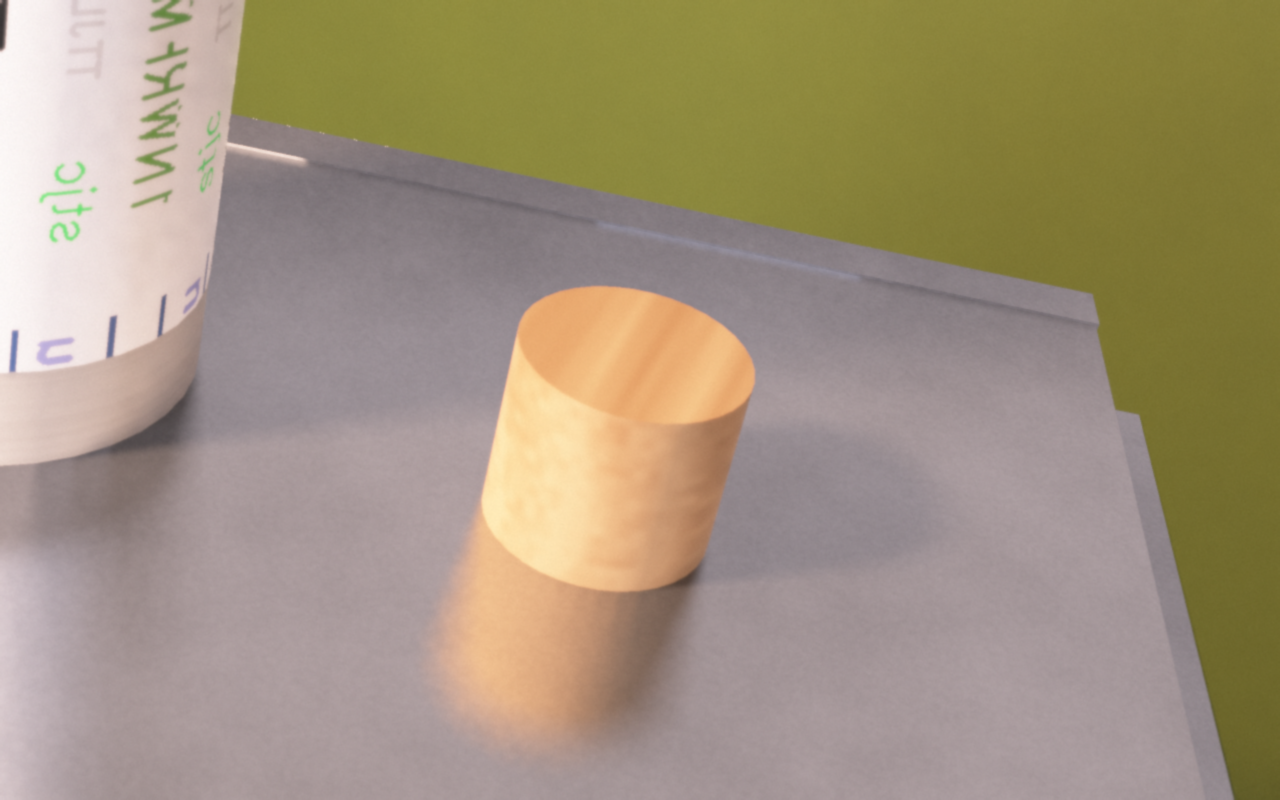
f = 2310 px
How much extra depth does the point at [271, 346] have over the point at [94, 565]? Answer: 4.9 cm
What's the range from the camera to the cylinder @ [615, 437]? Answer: 29.6 cm
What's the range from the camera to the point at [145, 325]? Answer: 30.6 cm
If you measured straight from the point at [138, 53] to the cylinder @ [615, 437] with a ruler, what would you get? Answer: 7.6 cm
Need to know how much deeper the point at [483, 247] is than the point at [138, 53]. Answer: 9.8 cm
